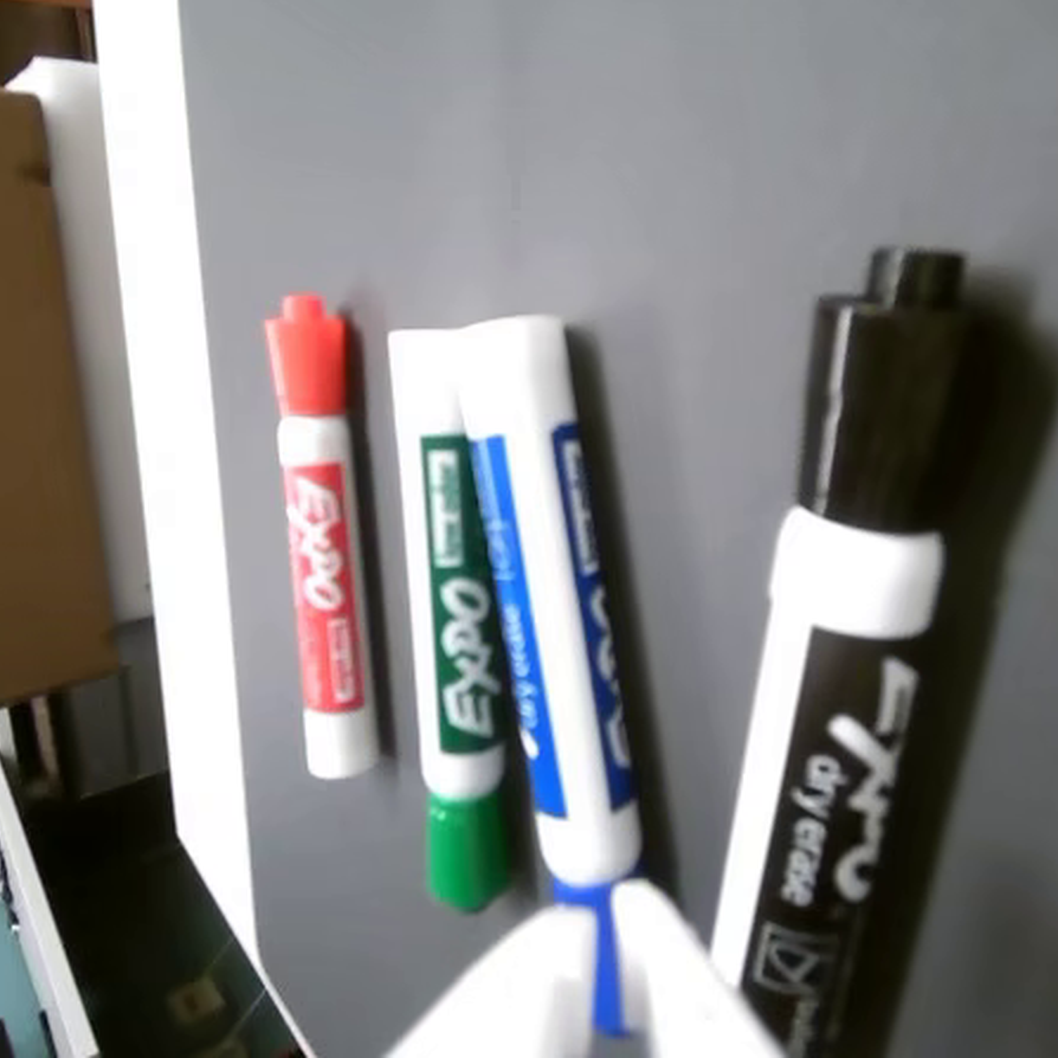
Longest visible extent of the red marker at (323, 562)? About 12.5 centimetres
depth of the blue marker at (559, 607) About 13.4 centimetres
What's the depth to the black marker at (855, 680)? About 9.0 centimetres
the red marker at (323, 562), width About 1.7 centimetres
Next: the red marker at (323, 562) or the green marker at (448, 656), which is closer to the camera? The green marker
